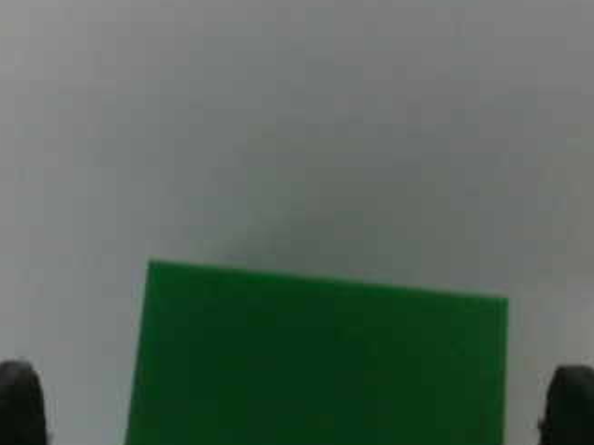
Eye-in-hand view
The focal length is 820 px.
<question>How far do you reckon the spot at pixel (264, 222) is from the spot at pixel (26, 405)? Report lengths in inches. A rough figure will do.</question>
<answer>3</answer>
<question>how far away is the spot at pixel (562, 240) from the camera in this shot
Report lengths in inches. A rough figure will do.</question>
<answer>7</answer>
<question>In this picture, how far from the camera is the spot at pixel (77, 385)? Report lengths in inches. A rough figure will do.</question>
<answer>6</answer>
